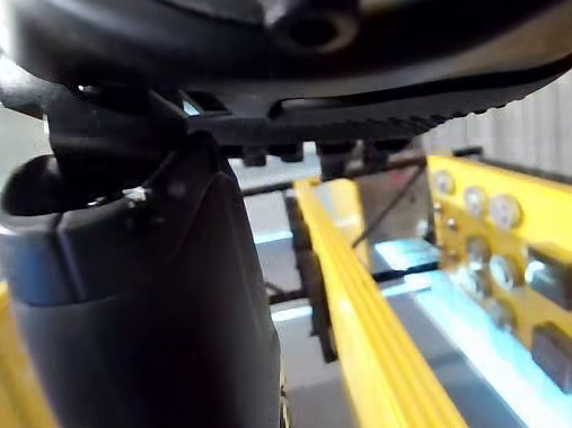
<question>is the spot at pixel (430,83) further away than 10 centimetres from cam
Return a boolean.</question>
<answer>False</answer>
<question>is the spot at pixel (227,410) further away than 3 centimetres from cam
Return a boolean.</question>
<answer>True</answer>
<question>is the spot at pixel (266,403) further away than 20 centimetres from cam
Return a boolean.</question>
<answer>False</answer>
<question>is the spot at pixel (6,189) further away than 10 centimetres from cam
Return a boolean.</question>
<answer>False</answer>
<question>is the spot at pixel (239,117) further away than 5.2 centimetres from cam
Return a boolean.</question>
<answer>True</answer>
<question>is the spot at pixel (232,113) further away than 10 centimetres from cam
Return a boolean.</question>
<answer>False</answer>
